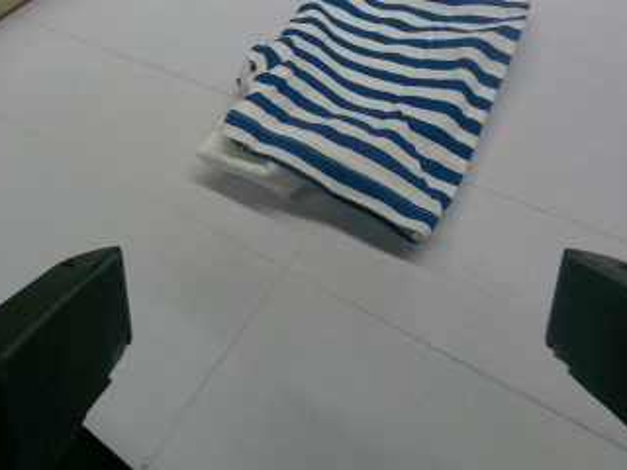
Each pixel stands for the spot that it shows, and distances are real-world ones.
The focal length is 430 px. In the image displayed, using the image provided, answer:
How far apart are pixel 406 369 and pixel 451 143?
4.73 inches

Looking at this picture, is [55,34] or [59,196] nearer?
[59,196]

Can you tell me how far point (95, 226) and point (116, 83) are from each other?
0.420ft

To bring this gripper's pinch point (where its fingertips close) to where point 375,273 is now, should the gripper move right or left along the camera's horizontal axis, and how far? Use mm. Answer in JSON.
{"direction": "right", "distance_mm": 25}

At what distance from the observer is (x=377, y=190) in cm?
20.6

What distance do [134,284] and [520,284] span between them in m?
0.19

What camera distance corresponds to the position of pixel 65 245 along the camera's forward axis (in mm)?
232

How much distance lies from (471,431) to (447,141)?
0.14 metres

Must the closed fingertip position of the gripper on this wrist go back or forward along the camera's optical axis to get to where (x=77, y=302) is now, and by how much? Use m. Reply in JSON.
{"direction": "back", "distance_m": 0.043}

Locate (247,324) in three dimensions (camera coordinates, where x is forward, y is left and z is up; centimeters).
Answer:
(20.0, 3.1, -4.2)

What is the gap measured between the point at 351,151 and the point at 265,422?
13.2 cm

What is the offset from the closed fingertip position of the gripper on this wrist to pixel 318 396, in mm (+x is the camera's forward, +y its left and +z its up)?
(67, 2, -62)

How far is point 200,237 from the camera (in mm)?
228

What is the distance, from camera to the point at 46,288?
7.0 cm

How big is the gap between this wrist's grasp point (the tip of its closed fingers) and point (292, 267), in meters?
0.10

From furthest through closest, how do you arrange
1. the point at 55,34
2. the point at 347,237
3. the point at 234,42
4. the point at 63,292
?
the point at 55,34
the point at 234,42
the point at 347,237
the point at 63,292

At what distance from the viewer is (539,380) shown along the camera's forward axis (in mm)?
177

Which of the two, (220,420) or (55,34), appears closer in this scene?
(220,420)

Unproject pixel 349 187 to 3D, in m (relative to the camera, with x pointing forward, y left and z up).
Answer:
(0.209, -0.017, 0.023)

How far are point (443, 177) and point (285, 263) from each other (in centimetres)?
9.3

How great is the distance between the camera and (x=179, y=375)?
0.621 feet

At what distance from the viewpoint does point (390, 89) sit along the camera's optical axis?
256 mm

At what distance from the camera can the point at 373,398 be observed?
17.8cm

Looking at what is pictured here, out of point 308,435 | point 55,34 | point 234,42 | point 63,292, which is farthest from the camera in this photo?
point 55,34

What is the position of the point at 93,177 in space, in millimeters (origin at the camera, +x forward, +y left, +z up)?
(258, 137, 36)

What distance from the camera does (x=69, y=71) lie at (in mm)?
320

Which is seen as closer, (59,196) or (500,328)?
(500,328)
